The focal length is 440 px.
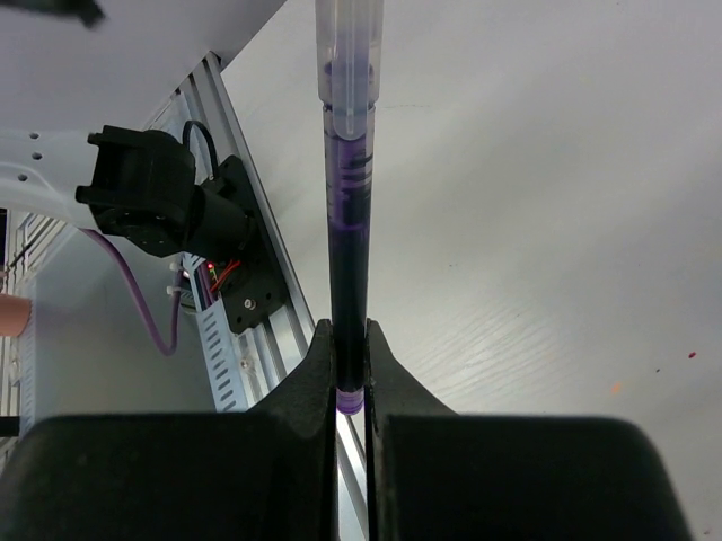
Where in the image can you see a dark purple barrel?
[349,259]

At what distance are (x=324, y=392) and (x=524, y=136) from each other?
281 millimetres

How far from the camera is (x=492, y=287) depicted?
0.294m

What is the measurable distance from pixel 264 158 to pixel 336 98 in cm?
41.1

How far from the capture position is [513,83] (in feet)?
1.069

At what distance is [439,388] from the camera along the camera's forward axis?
29.6 centimetres

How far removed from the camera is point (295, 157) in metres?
0.442

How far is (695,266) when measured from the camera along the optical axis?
235mm

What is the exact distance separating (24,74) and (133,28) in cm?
14.6

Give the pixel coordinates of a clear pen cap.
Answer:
[348,56]

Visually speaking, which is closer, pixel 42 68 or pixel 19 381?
pixel 42 68

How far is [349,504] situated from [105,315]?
0.431 meters

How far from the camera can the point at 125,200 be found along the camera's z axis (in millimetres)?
320

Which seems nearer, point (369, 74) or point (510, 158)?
point (369, 74)

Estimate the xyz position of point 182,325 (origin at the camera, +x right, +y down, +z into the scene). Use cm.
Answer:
(-19.0, 5.8, 47.2)

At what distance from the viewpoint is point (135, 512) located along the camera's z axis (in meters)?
0.031

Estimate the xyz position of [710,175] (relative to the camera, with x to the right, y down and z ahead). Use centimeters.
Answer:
(19.5, -5.4, 24.2)

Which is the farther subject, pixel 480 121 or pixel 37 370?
pixel 37 370

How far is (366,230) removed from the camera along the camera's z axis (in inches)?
3.91
